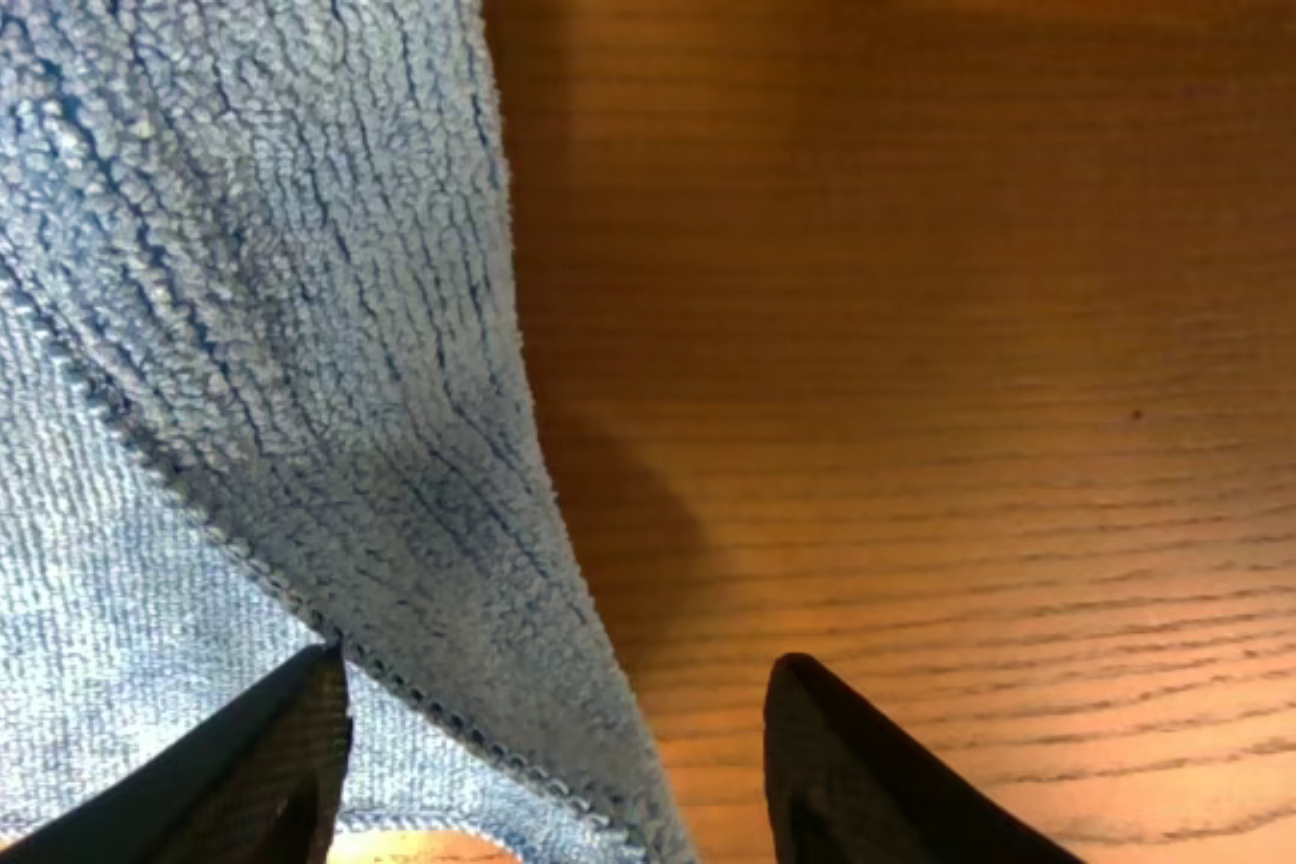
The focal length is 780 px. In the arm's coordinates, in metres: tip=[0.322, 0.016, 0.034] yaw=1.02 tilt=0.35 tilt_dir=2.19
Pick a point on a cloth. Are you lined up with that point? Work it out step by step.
Cloth: pixel (164, 394)
Going straight down, the gripper lands at: (522, 608)
Error right in the picture ≈ -0.057 m
Error up in the picture ≈ 0.037 m
Picture right, in the arm's axes = (cos(yaw), sin(yaw)) = (cos(1.02), sin(1.02)) = (0.523, 0.852)
Picture up, in the arm's axes = (-sin(yaw), cos(yaw)) = (-0.852, 0.523)
Move = error right × picture right + error up × picture up = -0.057 × (0.523, 0.852) + 0.037 × (-0.852, 0.523) = (-0.061, -0.029) m
New position = tip + move = (0.322, 0.016) + (-0.061, -0.029) = (0.261, -0.013) m
Distance to move = √((-0.061)² + (-0.029)²) = 0.068 m
Lined up (within 0.02 m)? 0.068 ≥ 0.02, so no
